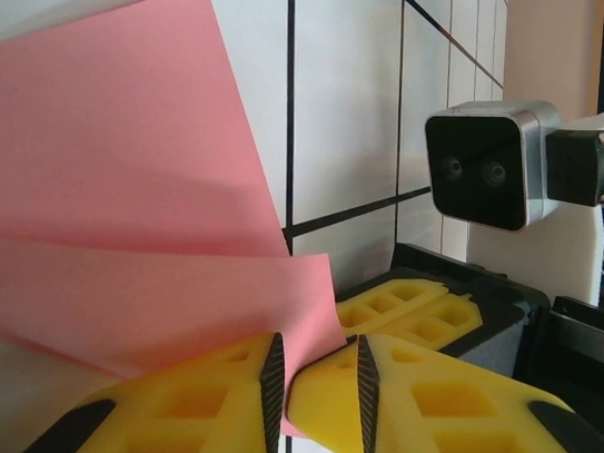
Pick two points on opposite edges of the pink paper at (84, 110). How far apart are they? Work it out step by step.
Physical size ~ 4.1 cm
Edges: (60, 27), (126, 249)
Size in the image = sqrt((126 - 60)**2 + (249 - 27)**2) = 232 px
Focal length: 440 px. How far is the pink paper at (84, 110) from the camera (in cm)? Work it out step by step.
Depth = focal length * physical size / size in the image = 440 * 4.1 / 232 = 7.8 cm
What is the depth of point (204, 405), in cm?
7.2
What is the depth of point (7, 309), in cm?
6.7
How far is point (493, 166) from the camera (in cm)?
15.1
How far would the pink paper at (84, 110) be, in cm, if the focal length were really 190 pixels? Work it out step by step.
Depth = focal length * physical size / size in the image = 190 * 4.1 / 232 = 3.4 cm
